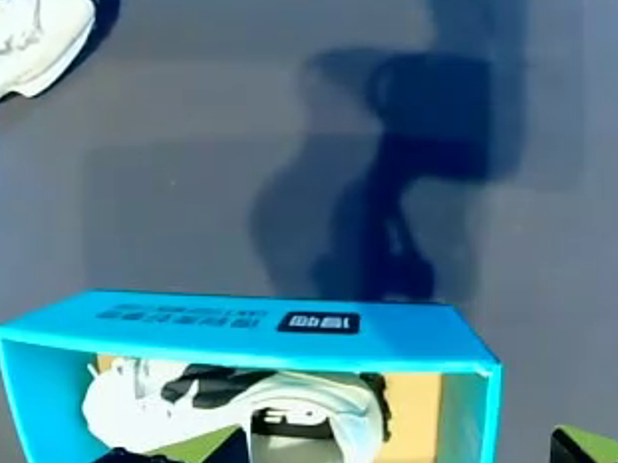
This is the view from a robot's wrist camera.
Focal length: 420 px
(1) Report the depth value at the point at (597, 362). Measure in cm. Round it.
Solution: 33cm
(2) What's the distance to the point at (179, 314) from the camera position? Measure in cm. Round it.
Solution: 32cm
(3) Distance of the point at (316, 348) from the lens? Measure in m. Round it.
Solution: 0.24m
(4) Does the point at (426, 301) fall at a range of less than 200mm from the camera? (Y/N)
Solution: N
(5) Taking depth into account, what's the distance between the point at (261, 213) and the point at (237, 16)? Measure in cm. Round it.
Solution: 19cm
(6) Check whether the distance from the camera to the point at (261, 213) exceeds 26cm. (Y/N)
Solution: Y
